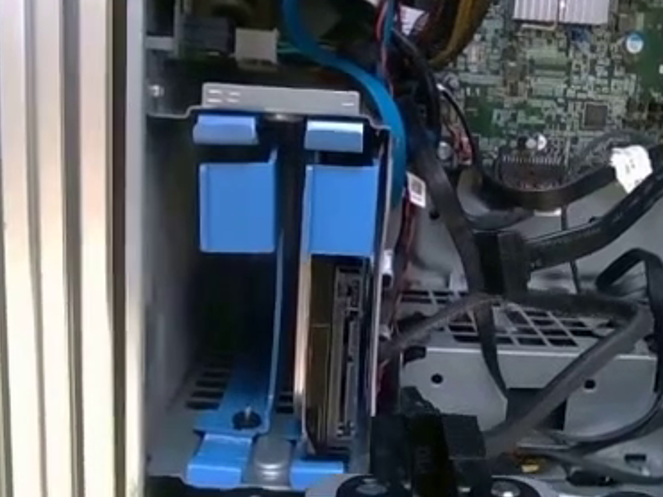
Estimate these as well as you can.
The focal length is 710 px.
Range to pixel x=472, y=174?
roughly 336 mm
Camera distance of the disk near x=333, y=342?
roughly 218 mm
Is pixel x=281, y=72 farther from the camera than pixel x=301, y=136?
yes
